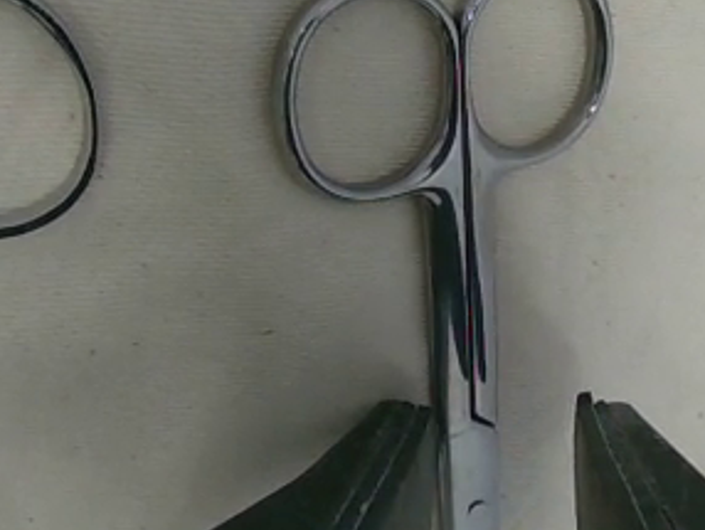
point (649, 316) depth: 16 centimetres
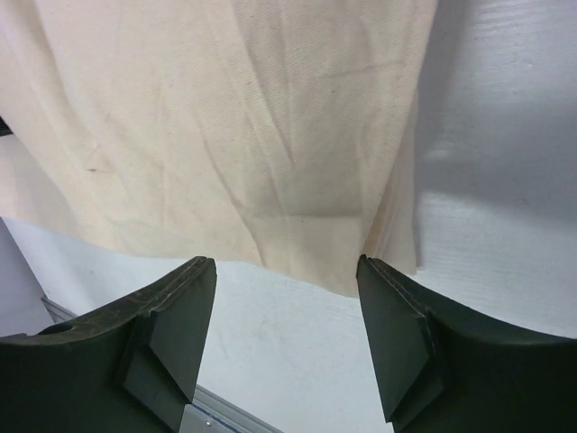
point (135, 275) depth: 42 centimetres
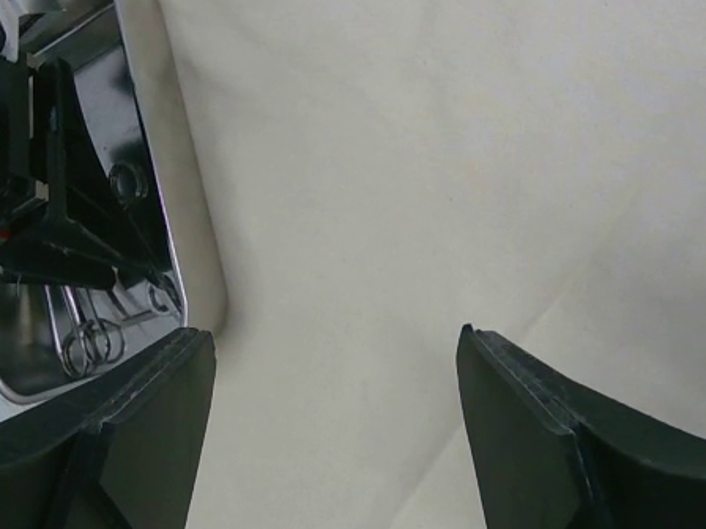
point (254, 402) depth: 33 centimetres
